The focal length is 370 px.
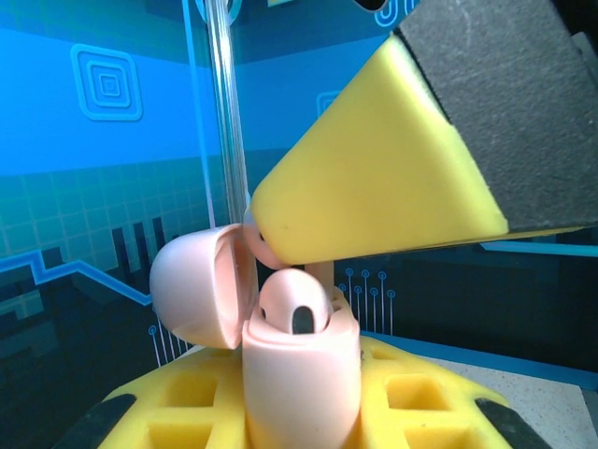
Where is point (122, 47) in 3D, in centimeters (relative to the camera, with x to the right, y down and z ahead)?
(-30.6, -30.7, 62.7)

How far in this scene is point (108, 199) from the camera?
614 mm

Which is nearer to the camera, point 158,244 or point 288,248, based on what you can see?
point 288,248

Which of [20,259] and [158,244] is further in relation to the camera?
[158,244]

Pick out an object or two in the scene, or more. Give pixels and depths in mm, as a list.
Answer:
- pale pink earbud [256, 236]: 73 mm
- pink charging case [299, 374]: 53 mm

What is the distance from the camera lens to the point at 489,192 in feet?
0.17

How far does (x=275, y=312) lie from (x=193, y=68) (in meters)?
0.82

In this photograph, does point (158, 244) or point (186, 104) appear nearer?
point (158, 244)

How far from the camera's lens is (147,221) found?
26.85 inches

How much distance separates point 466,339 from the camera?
2.339ft

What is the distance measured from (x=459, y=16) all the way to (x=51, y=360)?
0.67 m

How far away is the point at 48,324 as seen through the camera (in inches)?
20.99

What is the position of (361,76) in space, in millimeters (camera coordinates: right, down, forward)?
(9, -22, 54)

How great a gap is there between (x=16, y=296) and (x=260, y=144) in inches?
21.10

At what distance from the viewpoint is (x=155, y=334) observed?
70.5cm

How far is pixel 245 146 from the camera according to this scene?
0.86 metres

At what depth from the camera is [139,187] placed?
66.6cm

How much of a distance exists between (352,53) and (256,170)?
0.33 m
